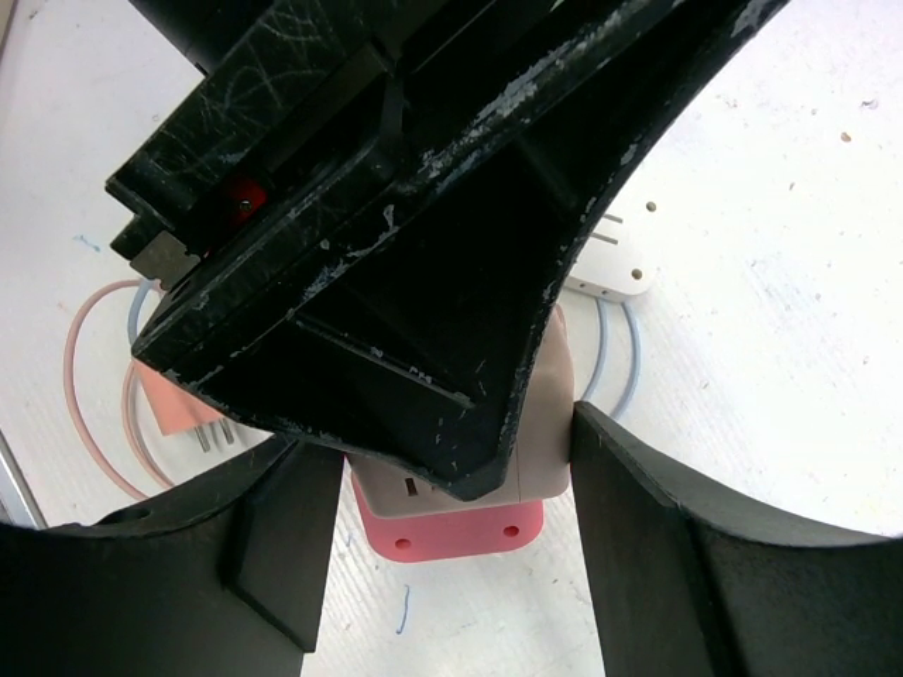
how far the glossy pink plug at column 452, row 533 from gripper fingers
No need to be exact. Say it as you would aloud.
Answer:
Five centimetres.
